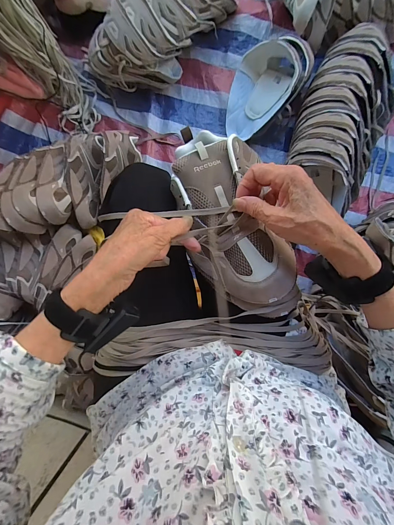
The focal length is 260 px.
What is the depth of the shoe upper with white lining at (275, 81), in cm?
73.8
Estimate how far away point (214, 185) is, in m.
0.32
